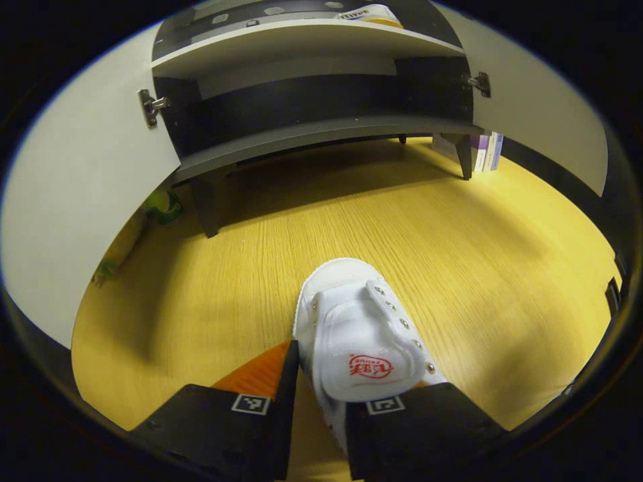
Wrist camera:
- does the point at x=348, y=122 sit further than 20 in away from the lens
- No.
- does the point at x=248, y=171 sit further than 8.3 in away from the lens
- Yes.
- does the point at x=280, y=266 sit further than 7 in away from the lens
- Yes.
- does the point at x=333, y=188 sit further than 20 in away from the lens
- No.
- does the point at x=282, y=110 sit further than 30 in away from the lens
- No.
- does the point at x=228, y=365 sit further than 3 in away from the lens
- Yes.
